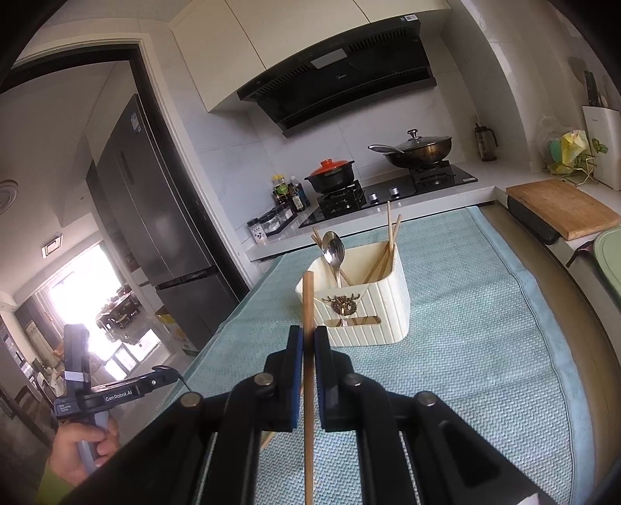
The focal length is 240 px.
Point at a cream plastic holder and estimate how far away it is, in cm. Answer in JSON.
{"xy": [372, 312], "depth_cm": 33.8}
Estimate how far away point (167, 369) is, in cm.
24.9
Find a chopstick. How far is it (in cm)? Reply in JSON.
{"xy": [309, 282], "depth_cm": 14.0}
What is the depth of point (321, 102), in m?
1.00
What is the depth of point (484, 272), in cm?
38.5
